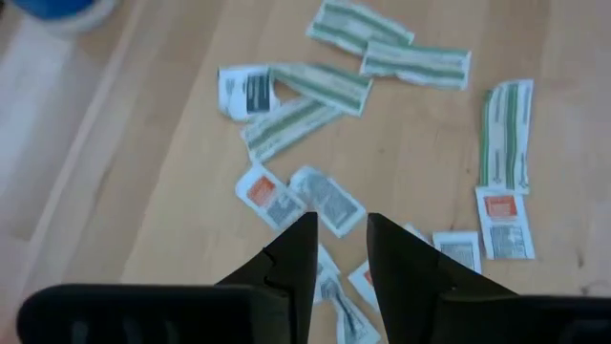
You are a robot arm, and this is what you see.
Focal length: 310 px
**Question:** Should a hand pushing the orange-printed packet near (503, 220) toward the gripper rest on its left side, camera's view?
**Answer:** No.

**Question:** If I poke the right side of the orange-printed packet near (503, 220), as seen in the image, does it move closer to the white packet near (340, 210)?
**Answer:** Yes.

